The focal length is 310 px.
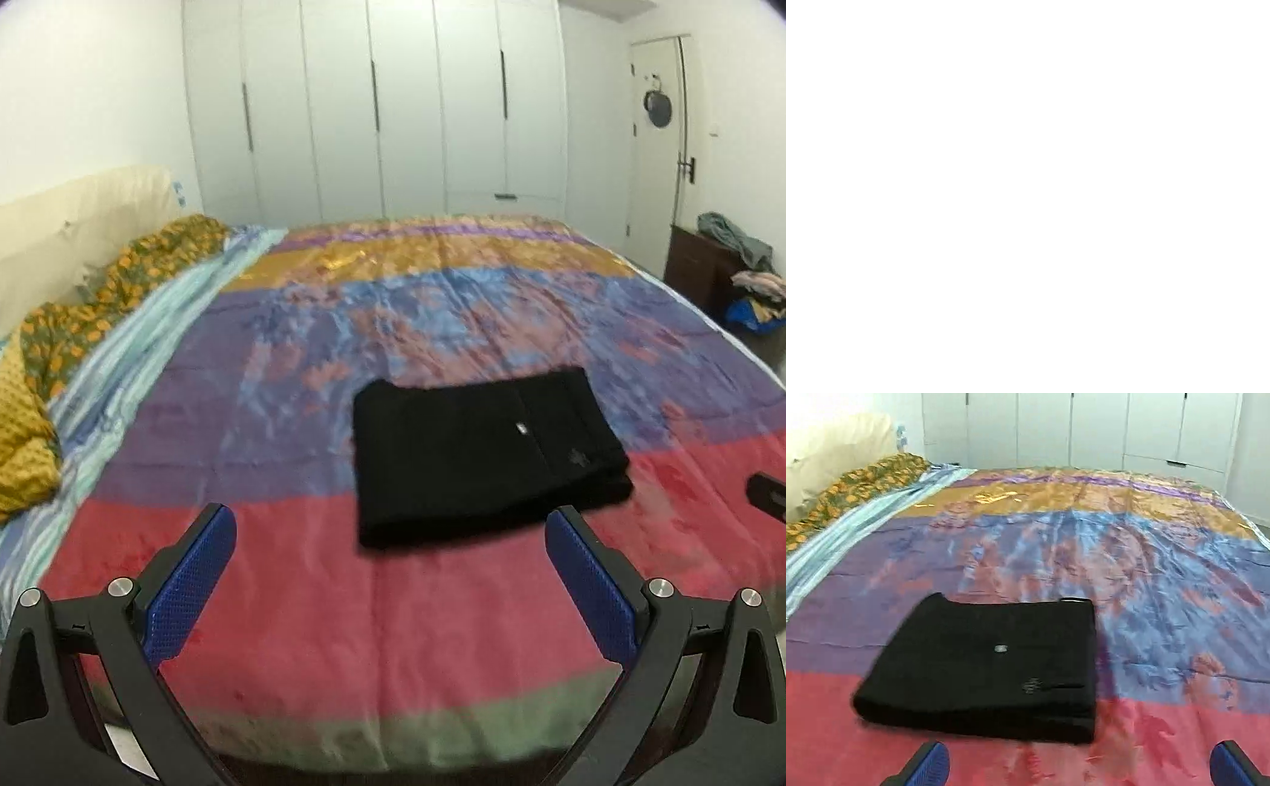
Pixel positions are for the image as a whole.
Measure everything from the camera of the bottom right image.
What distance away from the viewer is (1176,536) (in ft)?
2.400

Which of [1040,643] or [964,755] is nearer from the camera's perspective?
[964,755]

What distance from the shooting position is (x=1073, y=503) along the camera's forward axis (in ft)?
3.179

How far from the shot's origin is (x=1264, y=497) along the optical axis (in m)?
2.082

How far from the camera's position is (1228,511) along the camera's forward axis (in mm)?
1001

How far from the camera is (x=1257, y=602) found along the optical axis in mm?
473

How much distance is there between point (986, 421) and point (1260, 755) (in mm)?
2441

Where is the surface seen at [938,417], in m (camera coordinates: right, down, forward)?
(-0.747, -1.395, 2.121)

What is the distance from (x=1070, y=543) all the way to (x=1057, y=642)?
386mm

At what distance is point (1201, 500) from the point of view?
109.7 centimetres

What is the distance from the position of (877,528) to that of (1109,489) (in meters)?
0.839

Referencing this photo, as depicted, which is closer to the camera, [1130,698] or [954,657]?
[1130,698]

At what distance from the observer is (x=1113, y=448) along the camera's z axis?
2.002 metres

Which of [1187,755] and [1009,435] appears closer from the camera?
[1187,755]

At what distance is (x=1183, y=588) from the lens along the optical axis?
524mm

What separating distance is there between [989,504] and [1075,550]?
480 mm

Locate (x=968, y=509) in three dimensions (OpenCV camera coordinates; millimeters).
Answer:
(-203, -276, 1009)
